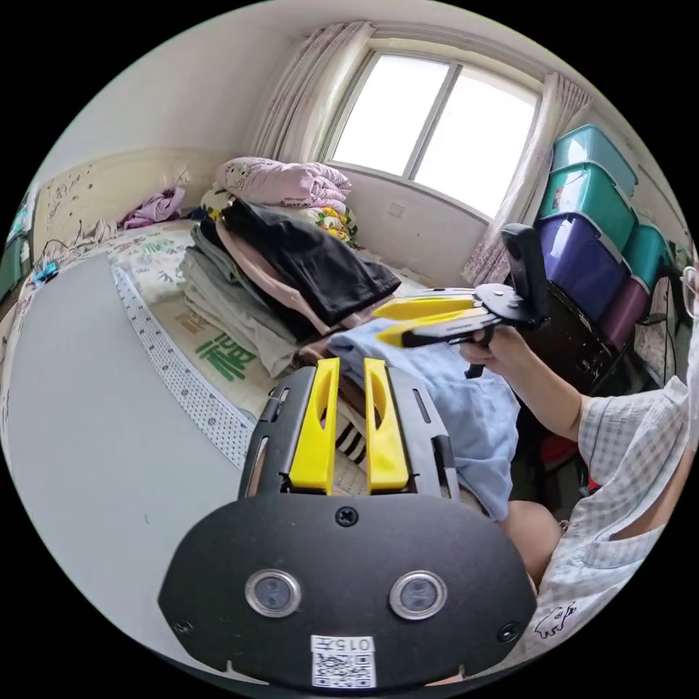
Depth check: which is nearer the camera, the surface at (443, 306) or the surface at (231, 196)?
surface at (443, 306)
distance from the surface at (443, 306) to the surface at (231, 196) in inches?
56.6
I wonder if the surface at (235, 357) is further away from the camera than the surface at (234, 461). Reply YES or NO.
YES
